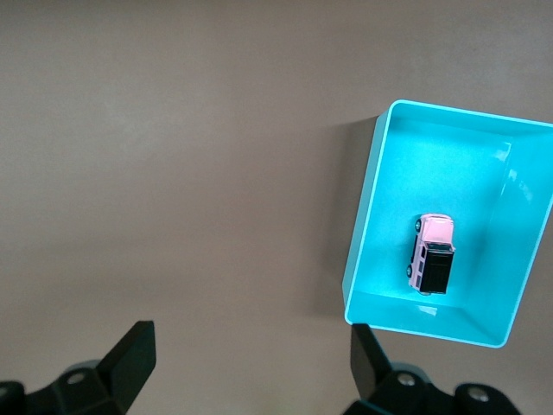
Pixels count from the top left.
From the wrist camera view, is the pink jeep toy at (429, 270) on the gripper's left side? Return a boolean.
false
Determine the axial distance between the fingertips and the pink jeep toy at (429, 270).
0.342 meters
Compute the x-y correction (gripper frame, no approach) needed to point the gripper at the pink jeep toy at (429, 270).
0.247 meters to the right and 0.075 meters down
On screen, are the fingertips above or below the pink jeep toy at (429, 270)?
below
